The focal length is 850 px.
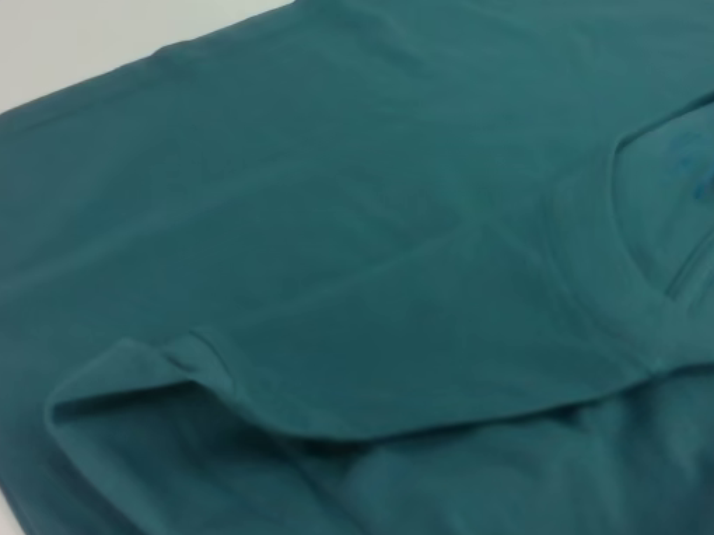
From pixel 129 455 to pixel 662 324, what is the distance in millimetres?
190

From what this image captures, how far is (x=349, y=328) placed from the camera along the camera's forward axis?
313 mm

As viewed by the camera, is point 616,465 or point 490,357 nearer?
point 616,465

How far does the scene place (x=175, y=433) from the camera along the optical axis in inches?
11.01

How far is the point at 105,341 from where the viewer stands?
0.314 metres

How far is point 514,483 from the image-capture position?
261 millimetres

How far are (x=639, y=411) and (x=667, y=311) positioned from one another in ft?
0.164

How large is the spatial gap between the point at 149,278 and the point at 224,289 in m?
0.032

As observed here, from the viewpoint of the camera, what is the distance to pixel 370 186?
0.379 m

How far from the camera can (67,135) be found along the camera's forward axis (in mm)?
420

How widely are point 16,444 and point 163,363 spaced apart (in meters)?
0.054

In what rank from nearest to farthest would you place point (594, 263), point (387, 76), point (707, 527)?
point (707, 527) < point (594, 263) < point (387, 76)

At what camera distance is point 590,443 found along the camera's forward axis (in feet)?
0.892

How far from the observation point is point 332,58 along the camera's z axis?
1.537ft

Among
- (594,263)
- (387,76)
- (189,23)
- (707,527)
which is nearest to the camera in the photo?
(707,527)

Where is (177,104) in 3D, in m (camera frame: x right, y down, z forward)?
(-0.092, -0.084, 0.438)

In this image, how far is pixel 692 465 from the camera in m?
0.264

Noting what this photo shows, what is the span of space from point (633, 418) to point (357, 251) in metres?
0.124

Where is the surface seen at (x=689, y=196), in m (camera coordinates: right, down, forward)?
(0.140, -0.030, 0.365)

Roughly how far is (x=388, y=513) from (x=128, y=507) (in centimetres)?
7.9

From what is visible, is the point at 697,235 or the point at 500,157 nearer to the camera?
the point at 697,235

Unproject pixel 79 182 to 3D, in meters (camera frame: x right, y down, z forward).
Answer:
(-0.127, -0.039, 0.389)

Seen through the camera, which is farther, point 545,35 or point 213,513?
point 545,35
